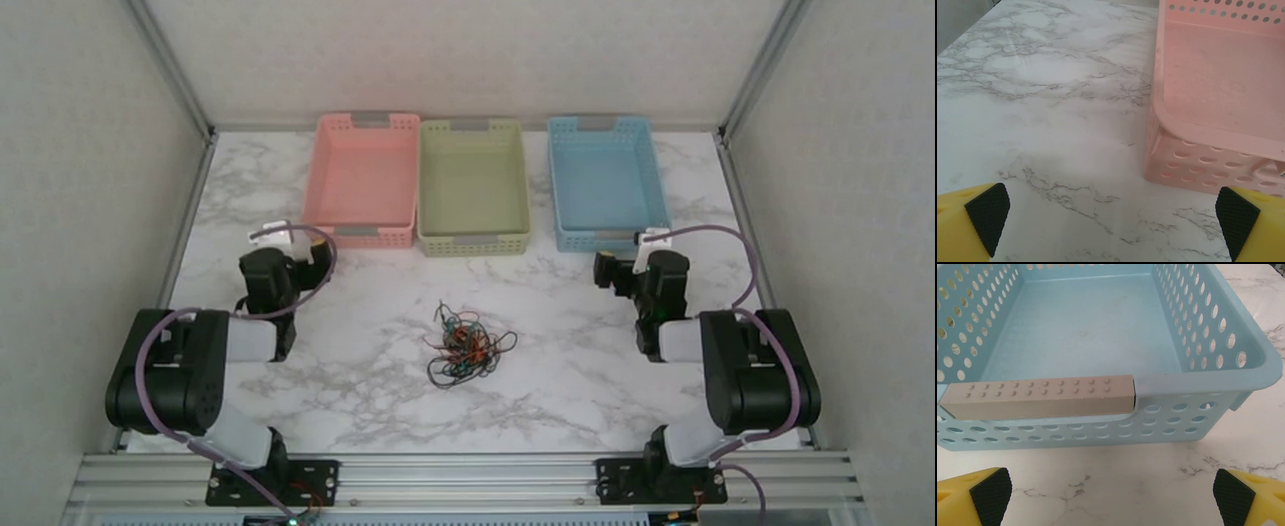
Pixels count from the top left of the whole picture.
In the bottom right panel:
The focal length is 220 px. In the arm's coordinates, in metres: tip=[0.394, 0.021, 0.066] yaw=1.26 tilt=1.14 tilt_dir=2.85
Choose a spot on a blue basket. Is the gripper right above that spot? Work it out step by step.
Blue basket: pixel (1100, 346)
Going straight down, the gripper lands at: (1115, 507)
Offset right in the image: about -0.014 m
Offset up in the image: about 0.150 m
Image right, in the arm's axes = (cos(yaw), sin(yaw)) = (cos(1.26), sin(1.26)) = (0.306, 0.952)
Image up, in the arm's axes = (-sin(yaw), cos(yaw)) = (-0.952, 0.306)
Move = offset right * image right + offset up * image up = -0.014 * (0.306, 0.952) + 0.150 * (-0.952, 0.306) = (-0.147, 0.033) m
New position = tip + move = (0.394, 0.021) + (-0.147, 0.033) = (0.247, 0.054) m
Distance to move = sqrt((-0.147)^2 + 0.033^2) = 0.151 m
Lined up (within 0.02 m)? 0.151 >= 0.02, so no
